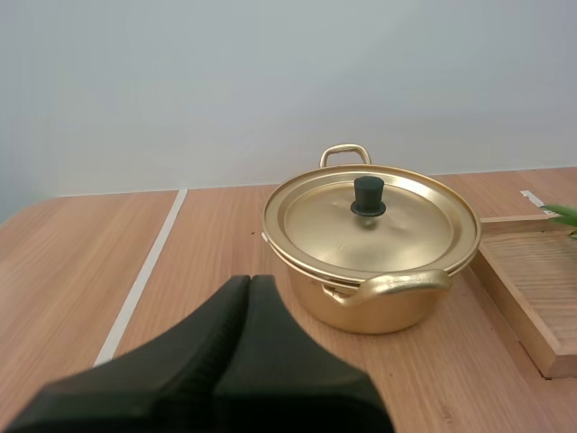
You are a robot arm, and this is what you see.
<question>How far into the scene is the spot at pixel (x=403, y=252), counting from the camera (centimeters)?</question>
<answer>about 24.6 cm</answer>
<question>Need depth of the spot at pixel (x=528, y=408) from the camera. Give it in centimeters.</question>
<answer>about 21.9 cm</answer>
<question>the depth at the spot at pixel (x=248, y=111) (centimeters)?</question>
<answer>about 44.6 cm</answer>
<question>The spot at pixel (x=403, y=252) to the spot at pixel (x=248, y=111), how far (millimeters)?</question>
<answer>about 288 mm</answer>
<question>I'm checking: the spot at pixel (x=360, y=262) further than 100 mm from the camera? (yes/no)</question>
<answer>yes</answer>
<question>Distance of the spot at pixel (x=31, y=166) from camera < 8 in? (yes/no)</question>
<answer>no</answer>
